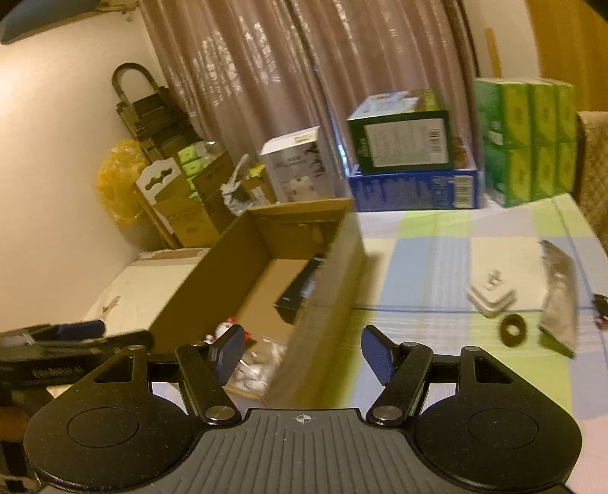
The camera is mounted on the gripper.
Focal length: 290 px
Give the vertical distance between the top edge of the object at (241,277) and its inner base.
4.8 inches
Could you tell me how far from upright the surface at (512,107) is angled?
3 degrees
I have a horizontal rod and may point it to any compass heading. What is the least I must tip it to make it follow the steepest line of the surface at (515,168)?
87 degrees
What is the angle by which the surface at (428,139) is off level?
89 degrees
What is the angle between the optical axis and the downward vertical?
56 degrees
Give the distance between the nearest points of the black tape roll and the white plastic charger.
0.5 inches
